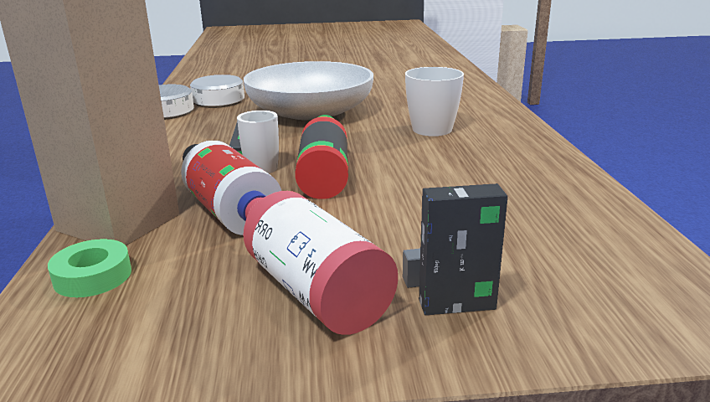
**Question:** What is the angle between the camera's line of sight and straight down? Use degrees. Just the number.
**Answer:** 65

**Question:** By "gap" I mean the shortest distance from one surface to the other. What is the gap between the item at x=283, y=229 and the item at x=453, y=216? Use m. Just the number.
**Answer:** 0.020

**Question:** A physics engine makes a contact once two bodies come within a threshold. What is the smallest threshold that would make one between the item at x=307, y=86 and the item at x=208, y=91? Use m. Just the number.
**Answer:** 0.037

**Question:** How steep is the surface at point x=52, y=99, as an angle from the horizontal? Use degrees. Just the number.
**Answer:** 90

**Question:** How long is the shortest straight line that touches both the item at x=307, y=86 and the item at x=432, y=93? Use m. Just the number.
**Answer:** 0.064

